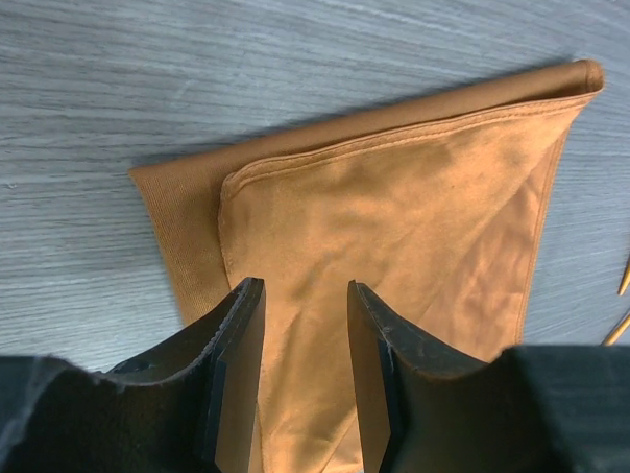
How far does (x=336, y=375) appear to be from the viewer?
234 mm

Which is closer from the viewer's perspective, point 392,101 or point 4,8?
point 4,8

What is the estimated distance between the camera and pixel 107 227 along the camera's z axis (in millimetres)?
143

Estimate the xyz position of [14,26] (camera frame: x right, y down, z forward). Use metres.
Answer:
(-0.082, -0.057, 0.111)

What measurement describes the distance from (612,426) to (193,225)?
0.142 meters

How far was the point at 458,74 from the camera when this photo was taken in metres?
0.195

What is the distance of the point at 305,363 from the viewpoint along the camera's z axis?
0.721 feet

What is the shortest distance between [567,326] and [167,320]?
1.210ft

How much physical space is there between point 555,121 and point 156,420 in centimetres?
23.8

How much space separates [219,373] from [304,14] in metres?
0.129

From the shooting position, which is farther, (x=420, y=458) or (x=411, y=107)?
(x=411, y=107)

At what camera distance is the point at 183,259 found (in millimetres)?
156

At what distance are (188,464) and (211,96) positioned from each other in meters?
0.117

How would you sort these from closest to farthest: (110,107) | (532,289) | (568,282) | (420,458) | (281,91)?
1. (420,458)
2. (110,107)
3. (281,91)
4. (532,289)
5. (568,282)

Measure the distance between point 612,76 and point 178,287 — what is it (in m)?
0.288

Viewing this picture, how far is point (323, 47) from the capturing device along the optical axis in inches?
6.16

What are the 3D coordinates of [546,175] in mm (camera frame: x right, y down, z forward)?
(149, -39, 262)

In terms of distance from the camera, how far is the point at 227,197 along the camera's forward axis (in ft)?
0.507

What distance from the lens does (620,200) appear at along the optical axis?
1.088ft

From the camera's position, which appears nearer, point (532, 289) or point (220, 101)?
point (220, 101)

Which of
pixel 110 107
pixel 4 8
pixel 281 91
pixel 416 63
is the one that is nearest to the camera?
pixel 4 8

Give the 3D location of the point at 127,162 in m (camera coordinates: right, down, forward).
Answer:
(-0.064, -0.025, 0.138)

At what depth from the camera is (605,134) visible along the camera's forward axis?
11.05 inches
